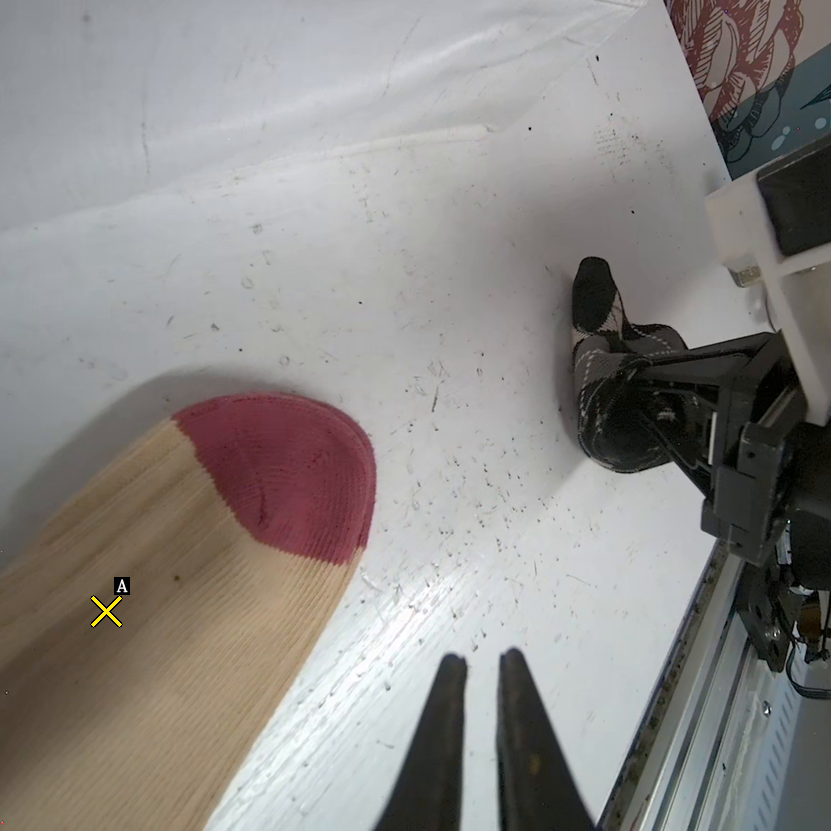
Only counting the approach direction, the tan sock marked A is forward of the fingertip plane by 2.6 cm.
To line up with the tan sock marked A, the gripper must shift left.
